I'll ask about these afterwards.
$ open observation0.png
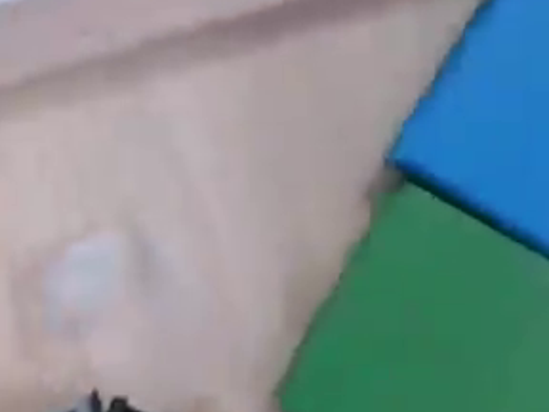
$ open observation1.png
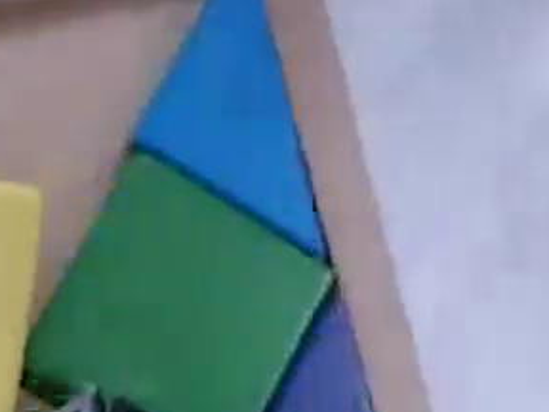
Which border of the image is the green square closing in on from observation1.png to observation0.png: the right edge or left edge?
Right edge
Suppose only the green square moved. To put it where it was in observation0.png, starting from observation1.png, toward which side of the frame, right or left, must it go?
Right
